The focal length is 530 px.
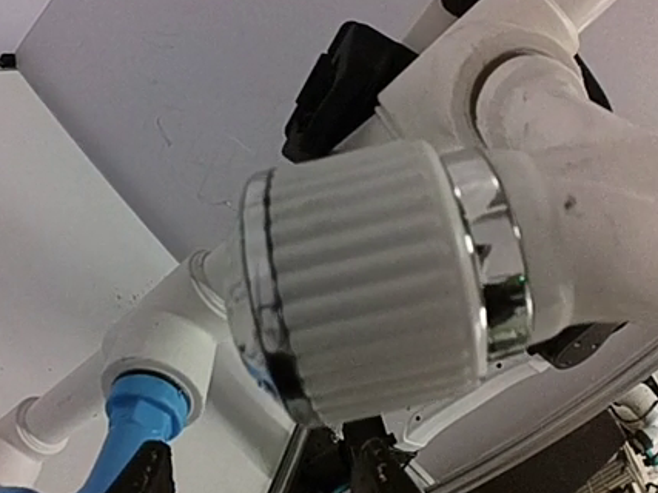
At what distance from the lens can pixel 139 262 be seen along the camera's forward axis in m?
0.69

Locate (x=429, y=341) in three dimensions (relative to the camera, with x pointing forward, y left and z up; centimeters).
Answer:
(9.0, -1.8, -1.7)

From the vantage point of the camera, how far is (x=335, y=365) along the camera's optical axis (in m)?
0.09

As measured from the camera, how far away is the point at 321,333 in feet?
0.29

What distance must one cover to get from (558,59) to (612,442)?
1638 millimetres

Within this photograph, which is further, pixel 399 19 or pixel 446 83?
pixel 399 19

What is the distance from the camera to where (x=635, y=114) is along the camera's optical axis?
2.020 ft

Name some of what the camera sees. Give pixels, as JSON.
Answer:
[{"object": "blue faucet", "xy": [119, 458]}]

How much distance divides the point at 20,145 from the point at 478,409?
79.1 centimetres

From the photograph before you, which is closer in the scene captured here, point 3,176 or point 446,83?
point 446,83

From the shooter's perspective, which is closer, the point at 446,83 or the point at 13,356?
the point at 446,83

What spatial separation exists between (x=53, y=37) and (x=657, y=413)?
7.328 feet

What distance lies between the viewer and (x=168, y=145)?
0.74 m

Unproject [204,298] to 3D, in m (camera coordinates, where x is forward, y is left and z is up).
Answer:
(0.177, 0.043, -0.018)

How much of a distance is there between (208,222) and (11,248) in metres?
0.31

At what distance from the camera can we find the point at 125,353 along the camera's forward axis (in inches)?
6.16

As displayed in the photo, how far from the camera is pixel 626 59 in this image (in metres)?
0.59

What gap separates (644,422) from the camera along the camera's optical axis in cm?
173.4
